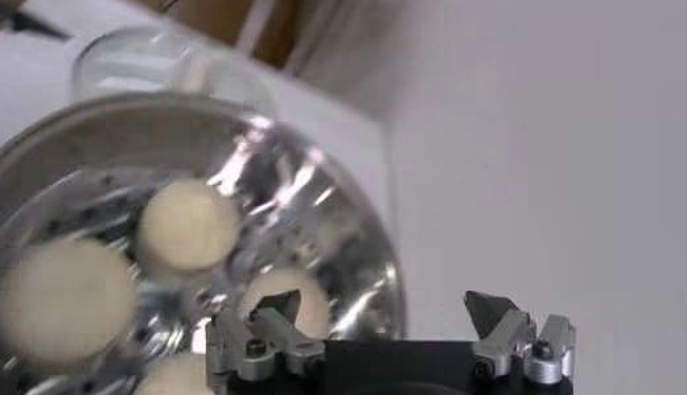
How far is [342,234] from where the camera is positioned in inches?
16.51

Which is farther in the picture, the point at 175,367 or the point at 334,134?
the point at 334,134

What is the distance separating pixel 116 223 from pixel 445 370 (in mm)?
302

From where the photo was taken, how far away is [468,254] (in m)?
0.566

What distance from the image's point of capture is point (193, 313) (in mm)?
344

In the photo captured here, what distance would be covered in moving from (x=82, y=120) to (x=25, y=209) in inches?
3.04

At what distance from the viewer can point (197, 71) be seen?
67.8 cm

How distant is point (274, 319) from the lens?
0.569ft

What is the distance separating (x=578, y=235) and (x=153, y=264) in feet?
1.299

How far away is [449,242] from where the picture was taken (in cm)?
60.9

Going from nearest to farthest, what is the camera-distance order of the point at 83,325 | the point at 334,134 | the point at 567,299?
the point at 83,325, the point at 567,299, the point at 334,134

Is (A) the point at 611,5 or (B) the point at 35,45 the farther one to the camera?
(B) the point at 35,45

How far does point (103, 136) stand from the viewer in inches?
13.62

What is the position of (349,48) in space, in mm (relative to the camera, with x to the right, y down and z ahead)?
(19, -453, 1313)

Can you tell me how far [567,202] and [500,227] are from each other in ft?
0.314

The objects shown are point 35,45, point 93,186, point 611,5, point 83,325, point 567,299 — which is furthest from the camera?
point 35,45

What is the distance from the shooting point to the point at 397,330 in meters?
0.340

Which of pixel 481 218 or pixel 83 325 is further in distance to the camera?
pixel 481 218

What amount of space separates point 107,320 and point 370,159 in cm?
59.2

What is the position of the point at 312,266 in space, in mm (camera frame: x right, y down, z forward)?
(-30, 67, 424)

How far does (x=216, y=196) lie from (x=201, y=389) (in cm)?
15.1

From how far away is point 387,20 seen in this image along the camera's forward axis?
3.679 feet

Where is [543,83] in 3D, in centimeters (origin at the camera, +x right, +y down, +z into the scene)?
(25.8, -14.6, 54.4)
